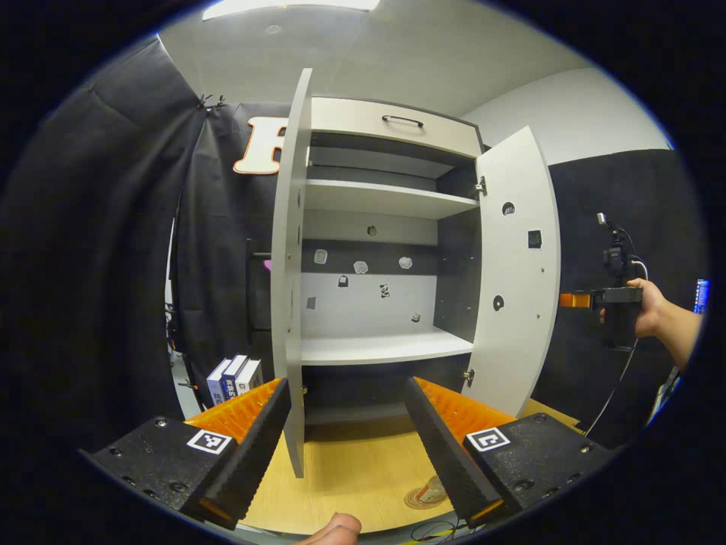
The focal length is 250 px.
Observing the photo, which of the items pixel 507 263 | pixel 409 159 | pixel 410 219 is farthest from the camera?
pixel 410 219

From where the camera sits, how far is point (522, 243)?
1.432 ft

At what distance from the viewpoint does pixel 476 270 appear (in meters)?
0.611

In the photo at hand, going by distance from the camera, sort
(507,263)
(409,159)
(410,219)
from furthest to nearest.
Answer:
(410,219)
(409,159)
(507,263)

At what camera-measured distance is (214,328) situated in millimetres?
723

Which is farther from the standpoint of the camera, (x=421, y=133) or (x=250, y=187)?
(x=250, y=187)

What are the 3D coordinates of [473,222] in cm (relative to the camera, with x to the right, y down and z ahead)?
(31.7, -15.9, 62.6)

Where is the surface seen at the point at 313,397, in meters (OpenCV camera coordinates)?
(-0.137, 0.407, 0.602)

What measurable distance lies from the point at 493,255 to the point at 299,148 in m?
0.498

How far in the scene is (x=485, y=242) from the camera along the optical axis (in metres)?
0.564

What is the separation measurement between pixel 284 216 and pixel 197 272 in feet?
2.170

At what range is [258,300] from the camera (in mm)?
778

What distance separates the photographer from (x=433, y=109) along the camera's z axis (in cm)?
178.3

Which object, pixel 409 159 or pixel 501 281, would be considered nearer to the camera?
pixel 501 281

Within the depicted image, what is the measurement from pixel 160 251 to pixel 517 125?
7.918 ft

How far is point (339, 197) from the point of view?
2.040 ft

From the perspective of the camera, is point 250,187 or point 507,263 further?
point 250,187

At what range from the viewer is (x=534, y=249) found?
40.2 centimetres

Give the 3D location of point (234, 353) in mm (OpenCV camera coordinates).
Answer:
(-473, 340, 758)

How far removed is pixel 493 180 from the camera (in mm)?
516

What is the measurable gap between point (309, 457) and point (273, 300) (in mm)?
573

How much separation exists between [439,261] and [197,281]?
848mm

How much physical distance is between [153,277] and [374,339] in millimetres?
730
